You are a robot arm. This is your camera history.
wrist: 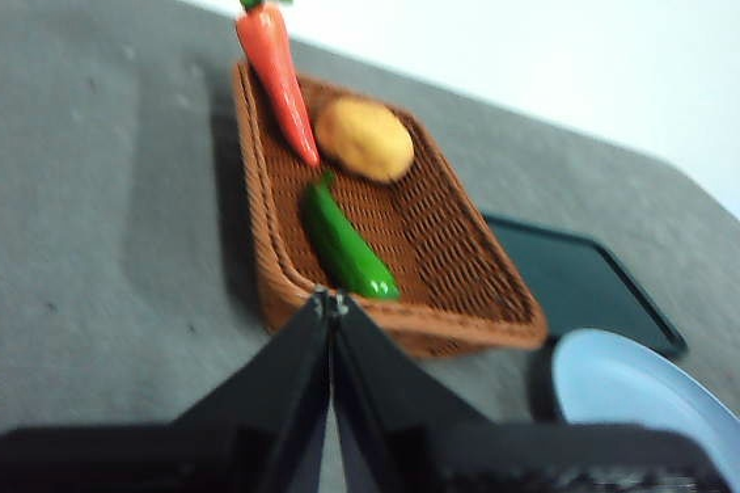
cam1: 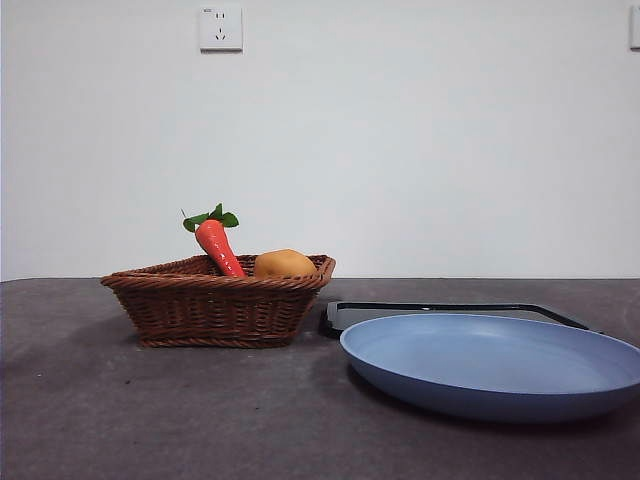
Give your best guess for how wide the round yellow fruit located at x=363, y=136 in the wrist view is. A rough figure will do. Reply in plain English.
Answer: 65 millimetres or so.
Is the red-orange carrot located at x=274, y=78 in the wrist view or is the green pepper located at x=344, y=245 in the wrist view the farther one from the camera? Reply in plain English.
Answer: The red-orange carrot is the farther one.
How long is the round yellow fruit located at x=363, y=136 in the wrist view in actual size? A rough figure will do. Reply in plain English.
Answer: Approximately 95 millimetres.
